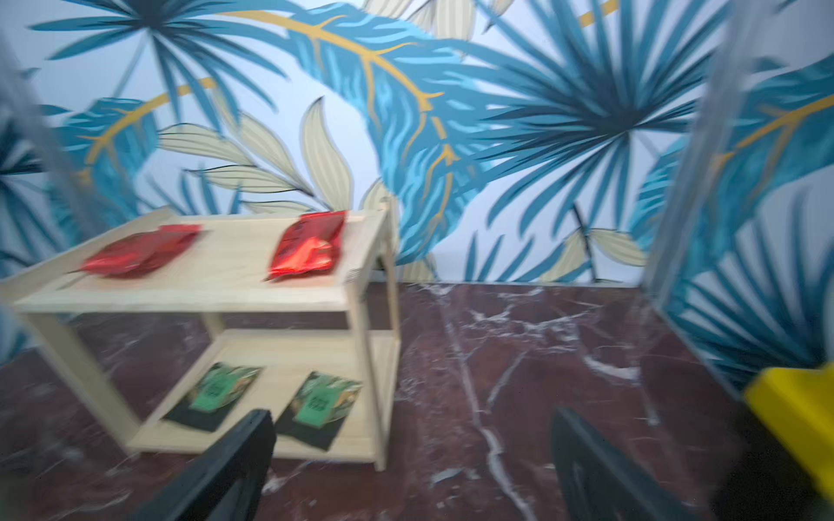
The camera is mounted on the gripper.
Input: Give the horizontal offset in the image from the fingertips to the red tea bag located at x=137, y=254. Use inches.
Output: left: 10.3 inches
Input: How much does the wrist need to advance for the fingertips to be even with the red tea bag located at x=137, y=254 (inches)?
Output: approximately 7.3 inches
